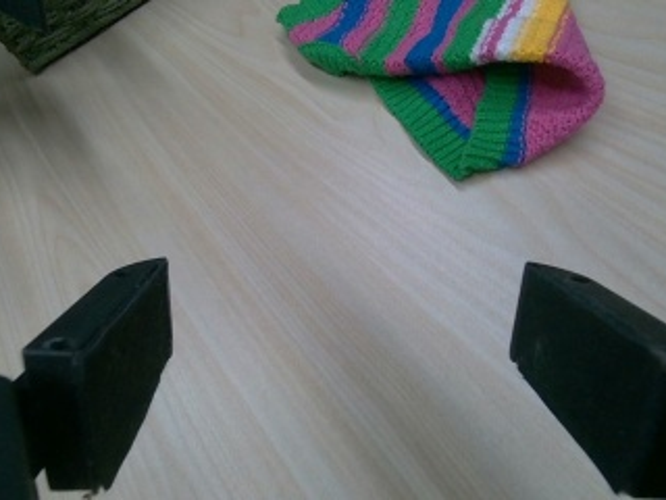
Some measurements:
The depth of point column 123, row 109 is 288 millimeters.
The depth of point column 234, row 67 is 284 millimeters.
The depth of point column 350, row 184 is 223 millimeters.
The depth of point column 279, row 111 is 257 millimeters.
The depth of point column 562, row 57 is 190 millimeters.
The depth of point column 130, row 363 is 74 millimeters.
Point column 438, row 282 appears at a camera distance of 191 millimeters.
